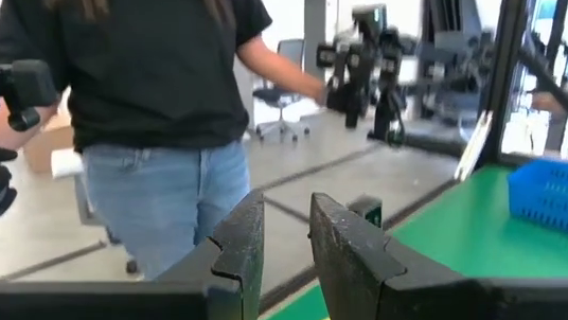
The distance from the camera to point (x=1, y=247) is 2.04m.
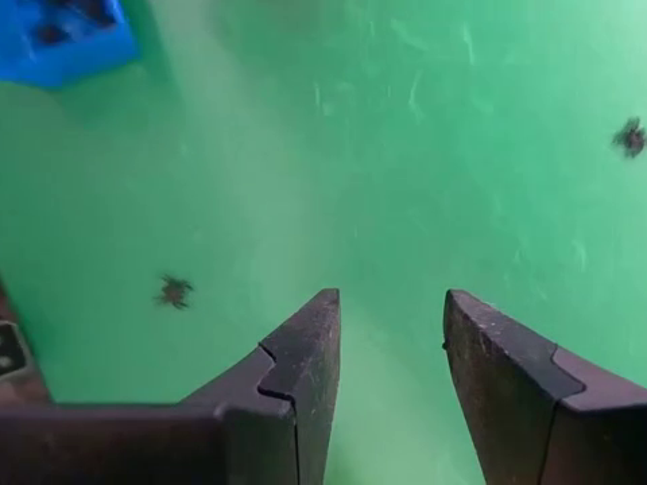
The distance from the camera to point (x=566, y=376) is 0.06m.
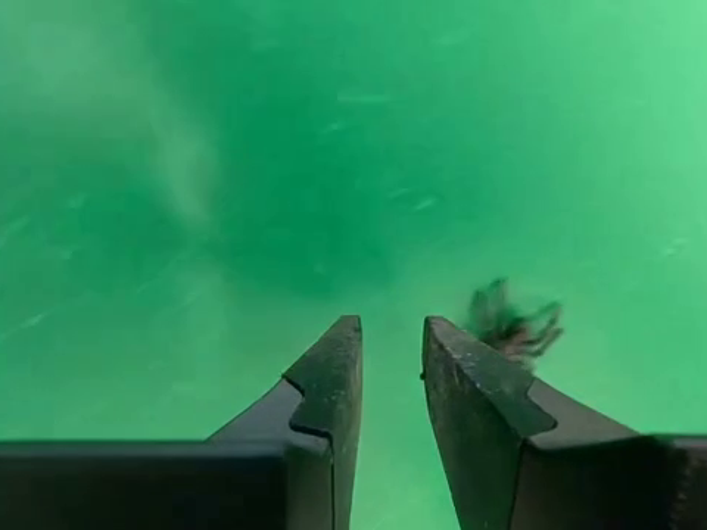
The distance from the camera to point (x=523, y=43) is 0.11m.
